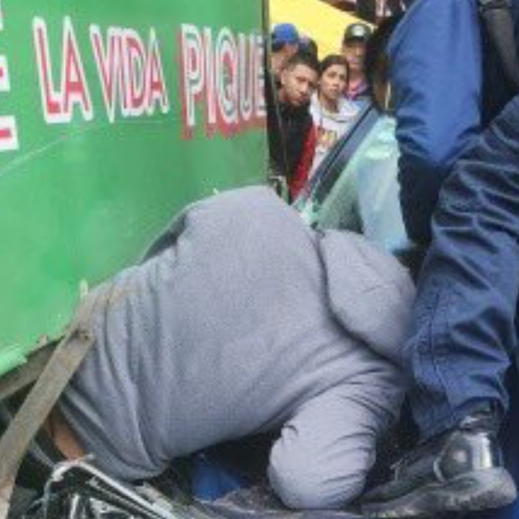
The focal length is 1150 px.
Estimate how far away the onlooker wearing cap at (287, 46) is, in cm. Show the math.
Endpoints: (276, 24), (277, 75)
Real size ≈ 30.2 cm
Apparent size = √((277 − 276)² + (75 − 24)²) = 51 px
Depth = focal length × real size ÷ apparent size = 1150 × 30.2 ÷ 51 = 681.0 cm
